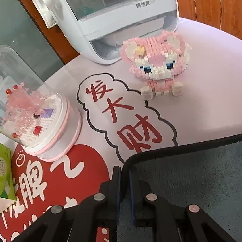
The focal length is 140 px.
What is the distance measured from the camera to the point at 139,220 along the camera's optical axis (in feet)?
0.196

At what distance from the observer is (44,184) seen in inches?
6.64

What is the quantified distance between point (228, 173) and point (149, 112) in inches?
4.92

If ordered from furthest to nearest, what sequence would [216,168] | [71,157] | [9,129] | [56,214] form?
[71,157] → [9,129] → [216,168] → [56,214]

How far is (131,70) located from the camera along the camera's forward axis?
6.74 inches

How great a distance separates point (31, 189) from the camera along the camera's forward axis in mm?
171

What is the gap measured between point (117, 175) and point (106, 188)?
0.017 m

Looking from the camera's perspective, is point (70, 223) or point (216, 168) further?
point (216, 168)

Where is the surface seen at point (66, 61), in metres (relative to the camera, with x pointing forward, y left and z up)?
(0.371, 0.166, 0.187)

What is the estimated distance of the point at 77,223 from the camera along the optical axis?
5.0 centimetres

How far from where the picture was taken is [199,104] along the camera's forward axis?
0.536ft

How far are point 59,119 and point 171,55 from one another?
0.160 metres

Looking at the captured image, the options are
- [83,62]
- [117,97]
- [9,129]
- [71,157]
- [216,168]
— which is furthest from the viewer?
[83,62]

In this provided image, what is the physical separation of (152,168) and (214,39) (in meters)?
0.342

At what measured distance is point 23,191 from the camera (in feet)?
0.566

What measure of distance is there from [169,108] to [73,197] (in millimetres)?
171

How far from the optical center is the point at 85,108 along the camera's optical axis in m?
0.221

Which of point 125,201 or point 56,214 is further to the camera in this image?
point 125,201

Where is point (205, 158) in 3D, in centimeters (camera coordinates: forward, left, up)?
(11.7, -8.7, -3.6)

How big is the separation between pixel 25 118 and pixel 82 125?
0.088 m

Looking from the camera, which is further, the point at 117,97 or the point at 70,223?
the point at 117,97

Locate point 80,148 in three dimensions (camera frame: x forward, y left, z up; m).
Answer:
(0.183, 0.057, -0.038)

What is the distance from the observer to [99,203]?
0.223 ft
